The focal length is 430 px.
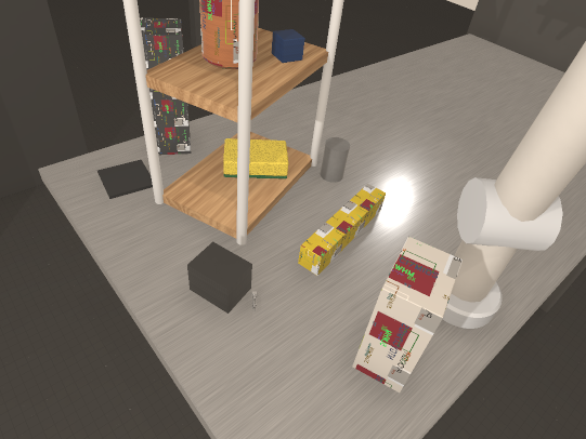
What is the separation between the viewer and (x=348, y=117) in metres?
1.006

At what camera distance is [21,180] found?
6.281ft

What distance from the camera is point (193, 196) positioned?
734 mm

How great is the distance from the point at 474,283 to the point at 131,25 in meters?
0.553

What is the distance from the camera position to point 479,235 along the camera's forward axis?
50.1 cm

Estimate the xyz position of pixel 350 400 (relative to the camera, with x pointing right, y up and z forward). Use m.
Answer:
(0.069, -0.217, 0.527)

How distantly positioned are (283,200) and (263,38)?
277mm

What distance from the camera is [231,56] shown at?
1.955 ft

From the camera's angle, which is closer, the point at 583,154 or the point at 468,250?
the point at 583,154

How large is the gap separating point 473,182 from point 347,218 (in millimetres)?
217

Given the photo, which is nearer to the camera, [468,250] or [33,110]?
[468,250]

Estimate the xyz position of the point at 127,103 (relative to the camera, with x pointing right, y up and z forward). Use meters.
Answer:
(-0.987, 0.695, 2.568)

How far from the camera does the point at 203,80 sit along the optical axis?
22.94 inches

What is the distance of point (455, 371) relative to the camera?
0.567 metres

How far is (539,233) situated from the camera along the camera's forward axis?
0.496 meters

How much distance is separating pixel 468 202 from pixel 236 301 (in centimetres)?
33.2

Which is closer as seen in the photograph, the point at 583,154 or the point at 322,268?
the point at 583,154
